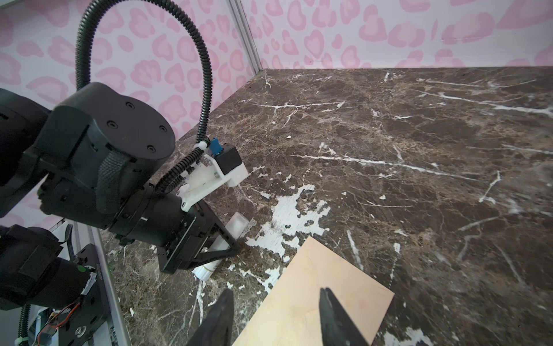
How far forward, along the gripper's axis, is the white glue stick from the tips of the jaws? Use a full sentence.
The white glue stick lies ahead of the gripper tips, along the gripper axis, by 16.1 centimeters.

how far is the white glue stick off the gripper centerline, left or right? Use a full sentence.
Relative to the jaws, the side-to-side position of the white glue stick is 5.2 centimeters left.

